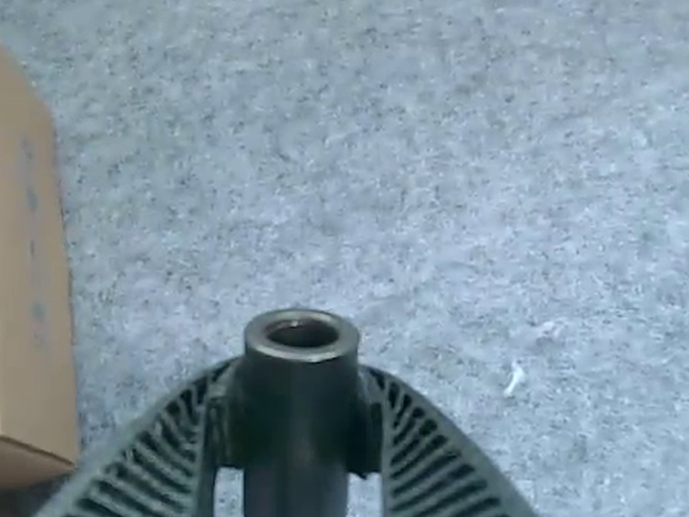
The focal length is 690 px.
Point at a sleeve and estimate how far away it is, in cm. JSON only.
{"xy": [296, 456], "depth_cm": 11.0}
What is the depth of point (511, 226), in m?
0.24
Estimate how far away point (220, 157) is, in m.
0.28
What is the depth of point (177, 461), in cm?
9.7
